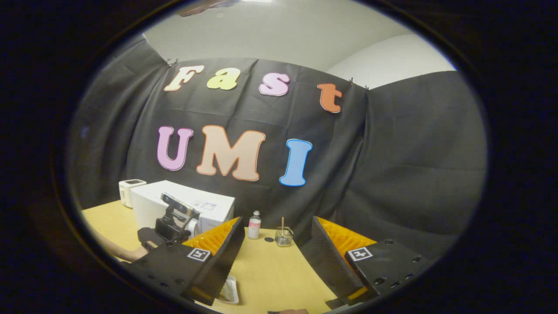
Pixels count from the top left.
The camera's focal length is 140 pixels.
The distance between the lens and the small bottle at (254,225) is 26 in.
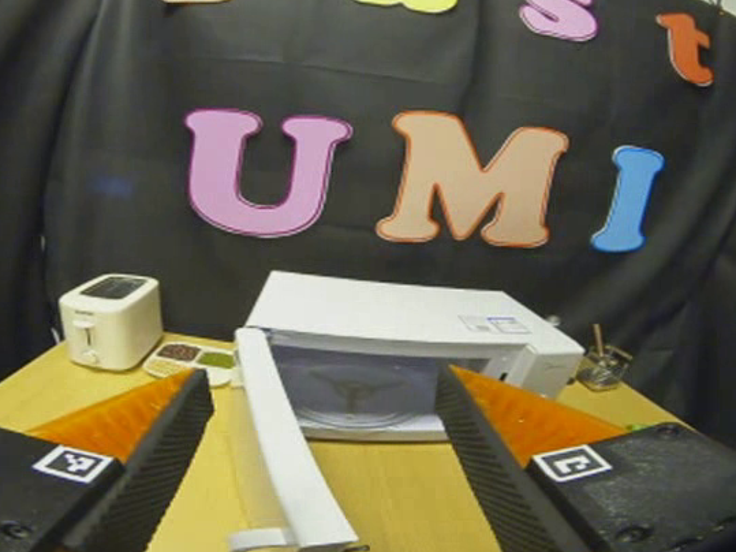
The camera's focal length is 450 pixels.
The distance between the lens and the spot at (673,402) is 30 in.
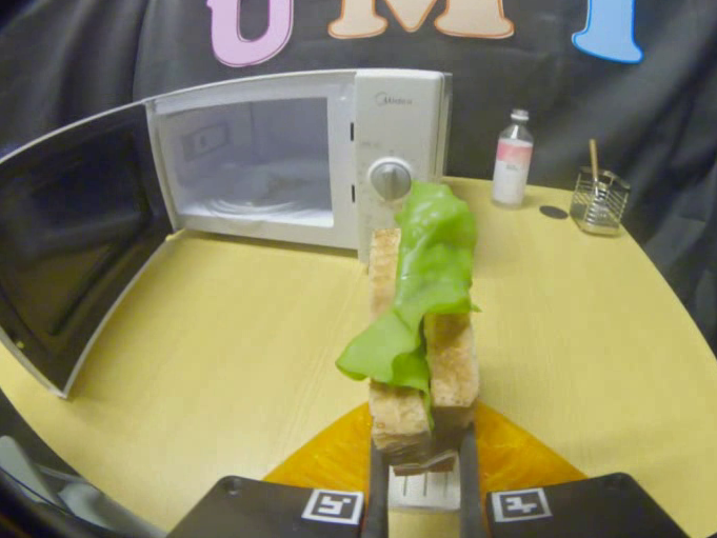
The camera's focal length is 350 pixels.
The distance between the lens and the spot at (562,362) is 11 in.
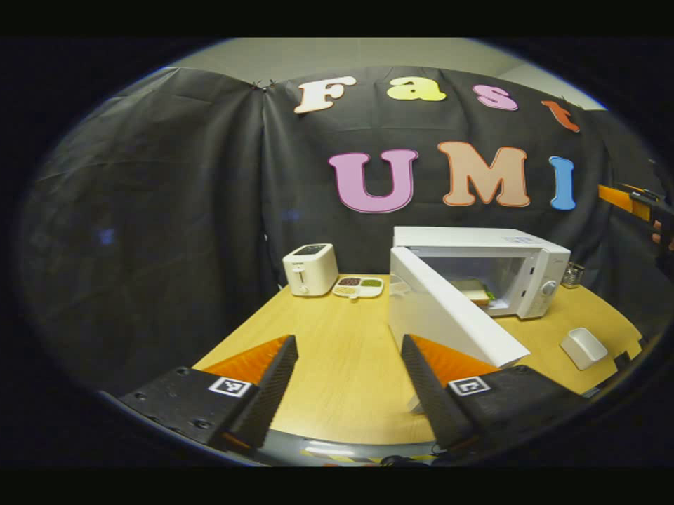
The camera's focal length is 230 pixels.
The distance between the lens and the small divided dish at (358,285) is 30 in.
